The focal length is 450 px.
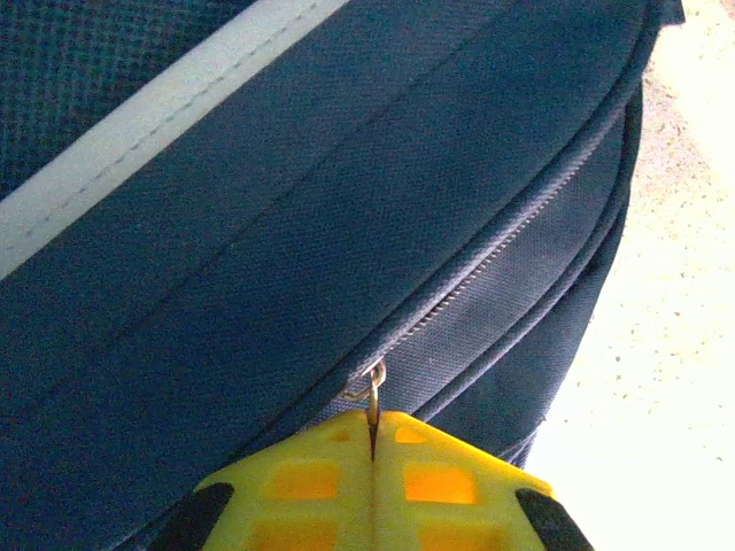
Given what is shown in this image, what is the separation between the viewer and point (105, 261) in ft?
0.30

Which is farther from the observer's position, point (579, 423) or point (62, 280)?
point (579, 423)

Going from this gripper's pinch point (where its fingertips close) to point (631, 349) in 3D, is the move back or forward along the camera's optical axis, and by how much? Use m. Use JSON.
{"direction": "forward", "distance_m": 0.149}

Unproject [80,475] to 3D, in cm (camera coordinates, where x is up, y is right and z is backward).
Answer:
(-3.8, -5.3, -8.3)

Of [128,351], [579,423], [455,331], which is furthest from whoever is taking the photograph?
[579,423]

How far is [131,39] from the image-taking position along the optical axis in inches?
3.75

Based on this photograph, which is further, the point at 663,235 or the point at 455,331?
the point at 663,235

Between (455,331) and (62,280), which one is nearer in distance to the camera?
(62,280)

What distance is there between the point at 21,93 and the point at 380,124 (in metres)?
0.07

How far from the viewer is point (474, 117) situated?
96mm

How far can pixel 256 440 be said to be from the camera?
84mm

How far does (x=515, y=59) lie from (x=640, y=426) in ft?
0.74

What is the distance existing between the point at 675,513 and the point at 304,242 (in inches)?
11.03

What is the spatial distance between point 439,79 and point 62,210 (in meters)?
0.08

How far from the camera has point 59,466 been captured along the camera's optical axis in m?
0.08

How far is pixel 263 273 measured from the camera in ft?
0.29

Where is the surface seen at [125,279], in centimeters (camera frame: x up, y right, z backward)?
(-0.1, -4.9, -9.0)

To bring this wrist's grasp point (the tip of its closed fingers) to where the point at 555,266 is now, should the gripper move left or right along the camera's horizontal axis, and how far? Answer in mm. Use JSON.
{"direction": "right", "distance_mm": 49}

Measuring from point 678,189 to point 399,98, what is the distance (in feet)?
0.77

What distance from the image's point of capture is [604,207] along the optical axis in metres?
0.12

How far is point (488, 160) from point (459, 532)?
0.224 feet

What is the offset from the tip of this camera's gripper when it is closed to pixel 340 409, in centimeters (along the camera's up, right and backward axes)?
(0.5, -0.7, -0.4)

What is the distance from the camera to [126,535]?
3.20 inches

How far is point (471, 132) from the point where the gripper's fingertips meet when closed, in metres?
0.07

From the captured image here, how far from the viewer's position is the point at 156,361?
0.286 ft

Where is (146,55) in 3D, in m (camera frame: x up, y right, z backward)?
(0.048, -0.048, -0.097)

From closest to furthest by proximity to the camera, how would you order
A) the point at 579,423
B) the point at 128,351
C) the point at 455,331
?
the point at 128,351
the point at 455,331
the point at 579,423
